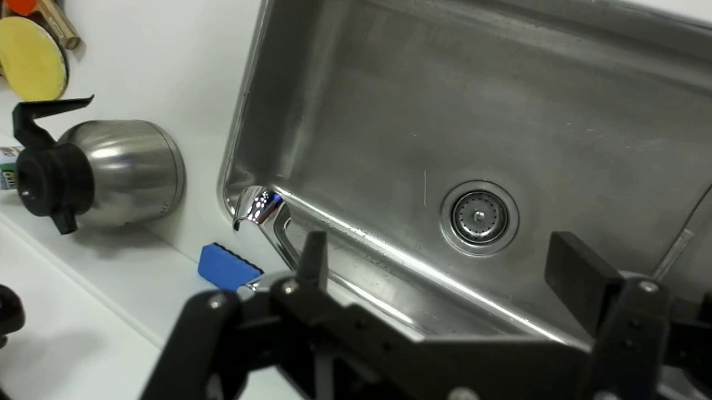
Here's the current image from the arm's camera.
The round yellow paddle seen at (30, 61) lies at roughly 29.7 inches from the camera.
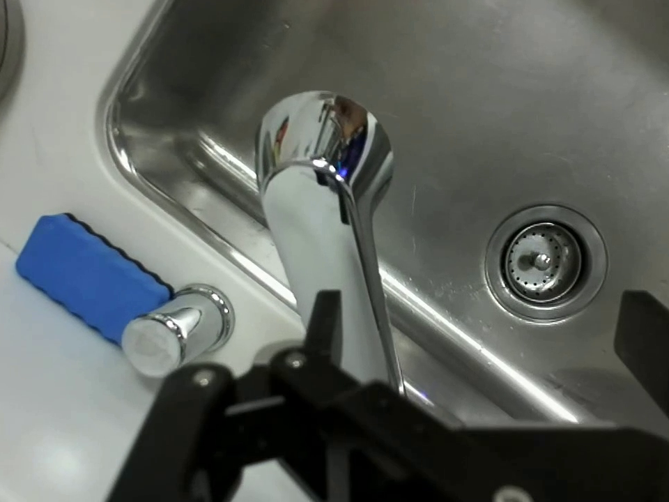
The spot at pixel (327, 456) lies at roughly 3.9 inches from the camera.
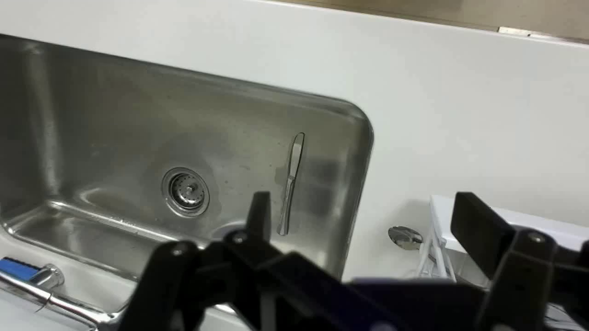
The knife seen at (291, 184) lies at roughly 25.8 inches from the camera.
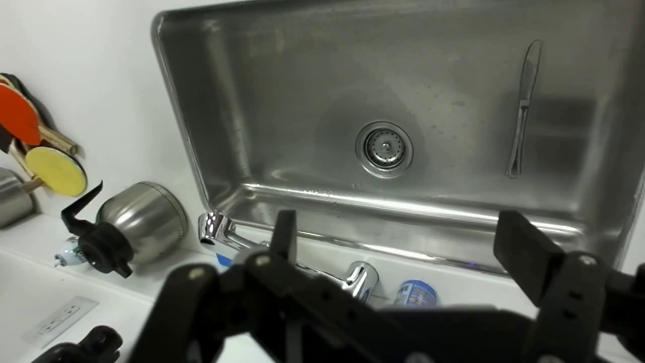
The steel jug seen at (143, 219) lies at roughly 30.8 inches from the camera.
